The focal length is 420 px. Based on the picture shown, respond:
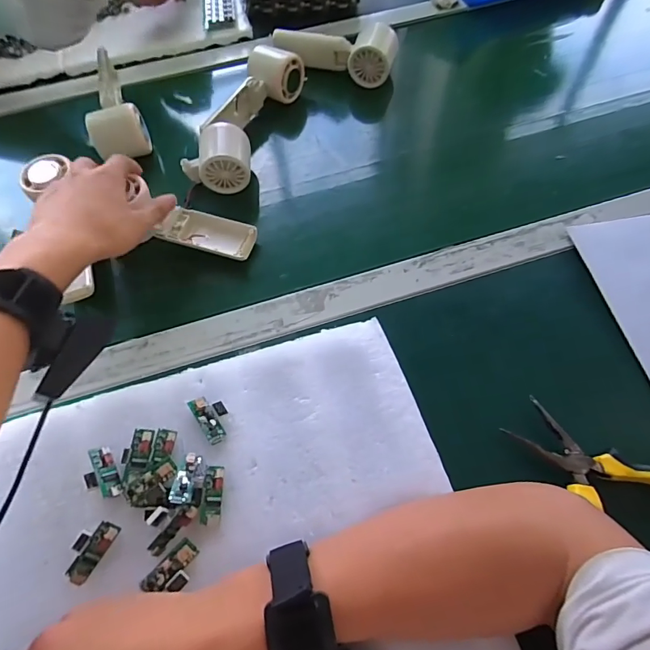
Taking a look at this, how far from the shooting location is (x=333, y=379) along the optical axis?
13.39 inches

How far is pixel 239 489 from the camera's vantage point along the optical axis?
0.301 m

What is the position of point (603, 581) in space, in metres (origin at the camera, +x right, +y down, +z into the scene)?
(0.143, 0.131, 0.214)

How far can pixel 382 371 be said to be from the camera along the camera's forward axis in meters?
0.345

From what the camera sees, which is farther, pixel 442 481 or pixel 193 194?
pixel 193 194

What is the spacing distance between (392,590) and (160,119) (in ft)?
2.786

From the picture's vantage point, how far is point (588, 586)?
0.216 m

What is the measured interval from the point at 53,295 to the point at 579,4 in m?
0.976

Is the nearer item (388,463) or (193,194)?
(388,463)

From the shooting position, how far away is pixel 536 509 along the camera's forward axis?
0.841 feet

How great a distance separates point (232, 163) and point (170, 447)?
302 mm

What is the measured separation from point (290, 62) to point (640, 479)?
1.846 ft

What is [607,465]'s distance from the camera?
1.010ft

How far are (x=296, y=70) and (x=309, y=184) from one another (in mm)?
166

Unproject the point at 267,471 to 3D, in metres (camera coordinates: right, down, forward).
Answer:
(-0.043, 0.108, 0.308)

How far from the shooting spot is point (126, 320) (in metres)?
0.464

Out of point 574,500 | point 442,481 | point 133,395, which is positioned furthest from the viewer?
point 133,395

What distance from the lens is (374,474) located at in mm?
309

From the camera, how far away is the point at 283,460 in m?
0.313

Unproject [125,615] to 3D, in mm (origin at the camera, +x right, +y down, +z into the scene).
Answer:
(-106, 155, 222)

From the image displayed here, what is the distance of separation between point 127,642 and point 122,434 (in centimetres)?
14.6

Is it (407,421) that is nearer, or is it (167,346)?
(407,421)

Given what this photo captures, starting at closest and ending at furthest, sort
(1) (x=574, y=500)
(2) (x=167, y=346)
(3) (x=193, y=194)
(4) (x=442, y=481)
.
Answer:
(1) (x=574, y=500) → (4) (x=442, y=481) → (2) (x=167, y=346) → (3) (x=193, y=194)
